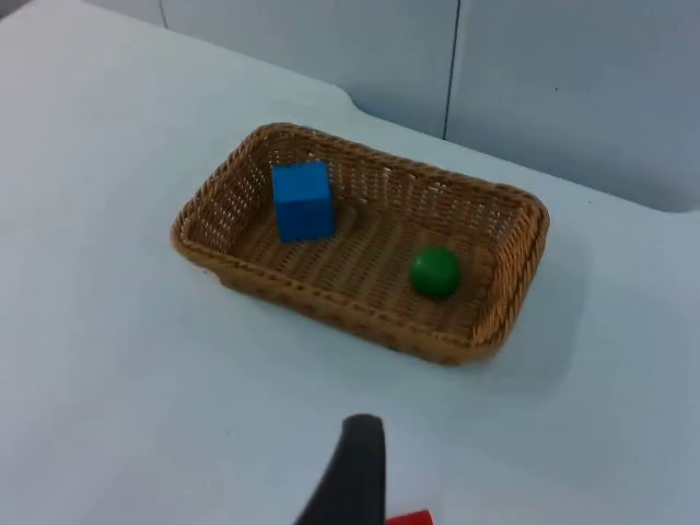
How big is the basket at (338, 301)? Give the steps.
Actual size ≈ 29.2 cm
Edges: (200, 187), (527, 292)
Size in pixels = √((527 − 200)² + (292 − 187)²) = 343 px
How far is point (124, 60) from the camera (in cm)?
82.0
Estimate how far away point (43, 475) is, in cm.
49.5
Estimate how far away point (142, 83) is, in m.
0.791
